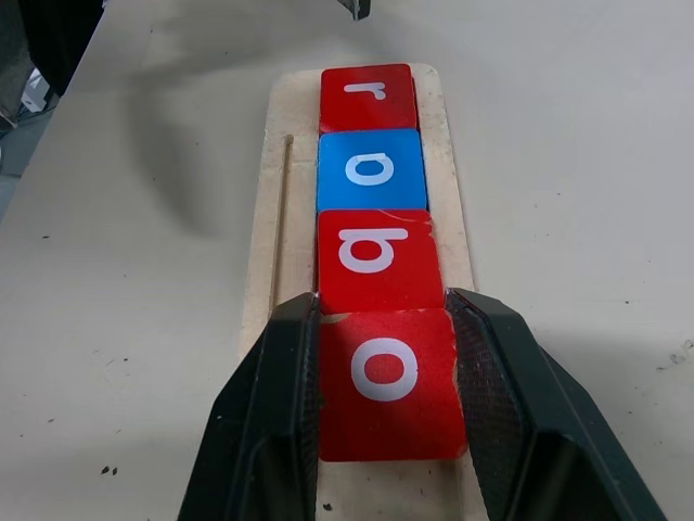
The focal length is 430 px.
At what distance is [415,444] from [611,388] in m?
0.054

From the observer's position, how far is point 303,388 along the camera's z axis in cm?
6.5

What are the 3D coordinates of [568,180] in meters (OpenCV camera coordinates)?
(0.069, -0.024, 0.130)

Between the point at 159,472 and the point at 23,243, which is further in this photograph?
the point at 23,243

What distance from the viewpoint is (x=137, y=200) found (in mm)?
141

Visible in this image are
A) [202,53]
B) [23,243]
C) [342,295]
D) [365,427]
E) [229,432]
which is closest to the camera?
[229,432]

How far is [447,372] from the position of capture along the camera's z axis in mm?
87

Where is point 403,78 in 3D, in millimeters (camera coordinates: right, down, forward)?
(21, -61, 143)

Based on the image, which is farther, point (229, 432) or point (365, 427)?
point (365, 427)

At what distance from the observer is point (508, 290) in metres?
0.114

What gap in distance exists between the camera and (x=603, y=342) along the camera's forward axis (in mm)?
106

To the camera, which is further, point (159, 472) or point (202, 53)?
point (202, 53)

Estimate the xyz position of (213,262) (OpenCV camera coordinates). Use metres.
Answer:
(-0.038, 0.001, 0.127)

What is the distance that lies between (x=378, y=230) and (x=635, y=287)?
0.070 m

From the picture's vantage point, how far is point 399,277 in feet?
0.352

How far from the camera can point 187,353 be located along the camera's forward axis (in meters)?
0.113

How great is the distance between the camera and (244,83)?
166 mm

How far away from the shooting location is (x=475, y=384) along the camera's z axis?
0.079 m

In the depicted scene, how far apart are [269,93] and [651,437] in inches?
6.12

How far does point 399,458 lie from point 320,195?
7.2cm

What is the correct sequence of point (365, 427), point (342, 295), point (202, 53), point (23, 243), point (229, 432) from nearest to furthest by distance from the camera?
point (229, 432) < point (365, 427) < point (342, 295) < point (23, 243) < point (202, 53)

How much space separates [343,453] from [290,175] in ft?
0.276

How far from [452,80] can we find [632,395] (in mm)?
116
